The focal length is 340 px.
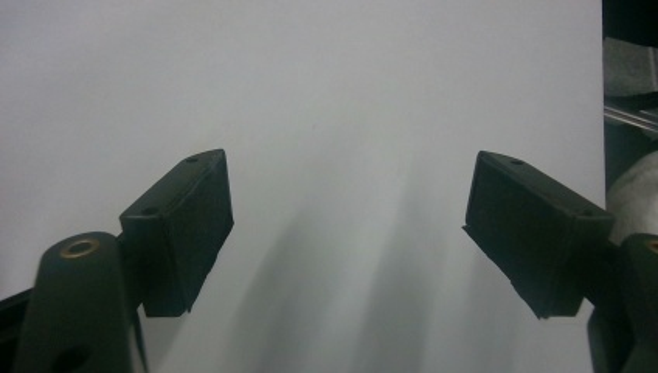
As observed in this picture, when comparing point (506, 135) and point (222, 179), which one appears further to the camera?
point (506, 135)

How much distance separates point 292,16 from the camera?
0.640ft

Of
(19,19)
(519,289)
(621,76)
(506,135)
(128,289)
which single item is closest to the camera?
(128,289)

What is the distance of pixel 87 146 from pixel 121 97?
0.03 metres

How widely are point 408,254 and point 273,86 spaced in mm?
101

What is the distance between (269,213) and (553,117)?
0.487 feet

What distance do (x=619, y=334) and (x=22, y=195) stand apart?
7.13 inches

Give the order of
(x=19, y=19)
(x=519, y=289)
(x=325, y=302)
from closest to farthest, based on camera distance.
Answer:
(x=519, y=289)
(x=325, y=302)
(x=19, y=19)

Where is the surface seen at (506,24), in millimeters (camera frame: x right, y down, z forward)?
(112, -101, 208)

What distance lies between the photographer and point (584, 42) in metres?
0.20

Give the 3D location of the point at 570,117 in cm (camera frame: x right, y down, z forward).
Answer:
(12.3, -3.5, 16.9)

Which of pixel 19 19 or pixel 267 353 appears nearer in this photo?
pixel 267 353

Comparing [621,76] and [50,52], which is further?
[621,76]

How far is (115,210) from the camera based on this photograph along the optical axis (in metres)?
0.12

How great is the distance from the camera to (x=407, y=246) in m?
0.12

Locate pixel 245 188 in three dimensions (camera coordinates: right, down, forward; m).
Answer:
(-0.032, 0.001, 0.132)

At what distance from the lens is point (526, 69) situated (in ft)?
0.61

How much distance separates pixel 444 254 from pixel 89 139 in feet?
0.49

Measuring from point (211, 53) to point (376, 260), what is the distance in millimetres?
133

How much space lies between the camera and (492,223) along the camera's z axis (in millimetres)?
93

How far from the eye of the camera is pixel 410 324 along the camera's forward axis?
11.0 cm

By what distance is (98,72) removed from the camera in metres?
0.16

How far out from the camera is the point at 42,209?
0.12m
